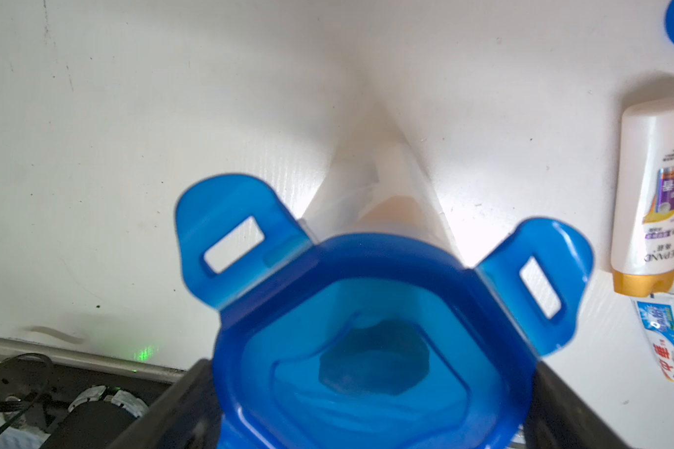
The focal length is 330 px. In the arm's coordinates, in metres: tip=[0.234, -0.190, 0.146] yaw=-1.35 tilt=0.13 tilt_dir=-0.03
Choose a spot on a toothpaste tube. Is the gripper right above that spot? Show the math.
Toothpaste tube: at (656, 308)
Where the gripper would land: (364, 196)
Offset right in the image ≈ 0.210 m
Offset up in the image ≈ -0.076 m
Image right, in the arm's axes = (cos(yaw), sin(yaw)) = (cos(-1.35), sin(-1.35)) = (0.219, -0.976)
Image up, in the arm's axes = (-sin(yaw), cos(yaw)) = (0.976, 0.219)
Move = offset right · image right + offset up · image up = 0.210 · (0.219, -0.976) + (-0.076) · (0.976, 0.219) = (-0.028, -0.222) m
Goal = tip + move = (0.234, -0.190) + (-0.028, -0.222) = (0.206, -0.412) m
Distance to move = √((-0.028)² + (-0.222)²) = 0.224 m
Lined up (within 0.02 m)? 0.224 ≥ 0.02, so no
